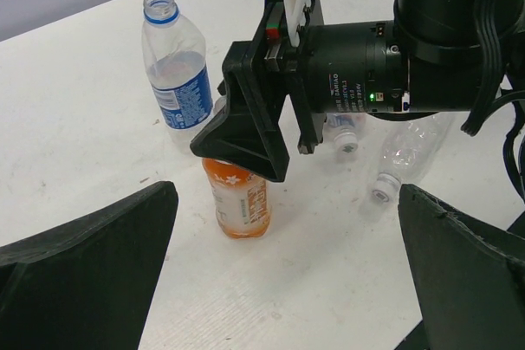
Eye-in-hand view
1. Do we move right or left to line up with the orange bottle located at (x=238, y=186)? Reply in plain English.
The side of the gripper that the orange bottle located at (x=238, y=186) is on is the left.
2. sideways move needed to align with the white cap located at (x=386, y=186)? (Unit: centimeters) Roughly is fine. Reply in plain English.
The off-center distance of the white cap located at (x=386, y=186) from the gripper centerline is 11 cm right.
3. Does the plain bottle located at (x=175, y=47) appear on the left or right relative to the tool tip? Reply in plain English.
To grasp the plain bottle located at (x=175, y=47), the jaws have to slide left.
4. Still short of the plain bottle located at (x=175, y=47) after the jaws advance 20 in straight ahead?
no
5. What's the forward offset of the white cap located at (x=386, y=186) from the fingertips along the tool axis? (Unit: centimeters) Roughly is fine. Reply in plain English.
In the gripper's forward direction, the gap from the tips to the white cap located at (x=386, y=186) measures 18 cm.
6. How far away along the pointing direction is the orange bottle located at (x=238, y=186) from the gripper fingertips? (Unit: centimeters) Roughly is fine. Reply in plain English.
The gripper's remaining advance to be level with the orange bottle located at (x=238, y=186) is 10 cm.
